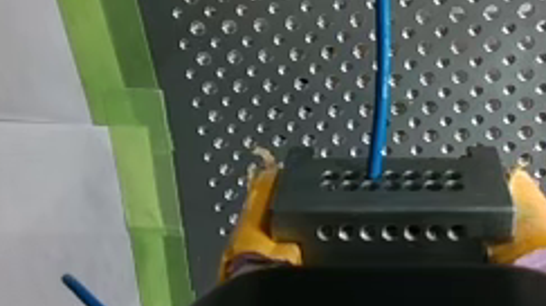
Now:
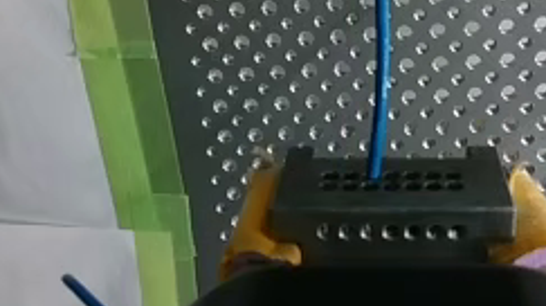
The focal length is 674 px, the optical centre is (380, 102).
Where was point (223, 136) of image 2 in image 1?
[196, 27]
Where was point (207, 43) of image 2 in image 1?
out of view
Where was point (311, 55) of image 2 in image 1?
out of view
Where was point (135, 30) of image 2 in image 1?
out of view
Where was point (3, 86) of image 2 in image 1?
out of view
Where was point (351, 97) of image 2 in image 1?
out of view
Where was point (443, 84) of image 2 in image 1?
out of view
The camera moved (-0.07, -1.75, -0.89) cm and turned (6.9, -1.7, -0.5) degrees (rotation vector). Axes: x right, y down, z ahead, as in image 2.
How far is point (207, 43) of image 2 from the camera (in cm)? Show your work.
In image 1: out of view, so can't triangulate
Depth ~ 41.8 cm
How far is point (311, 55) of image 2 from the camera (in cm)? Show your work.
In image 1: out of view, so can't triangulate
Depth ~ 41.0 cm
